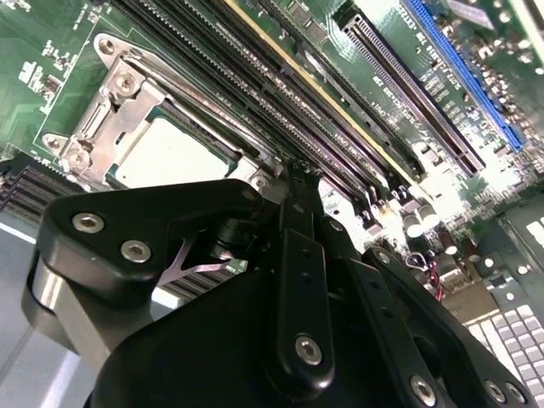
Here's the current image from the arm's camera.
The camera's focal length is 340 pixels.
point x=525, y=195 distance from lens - 7 inches
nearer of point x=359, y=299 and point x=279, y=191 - point x=359, y=299
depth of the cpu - 6 inches
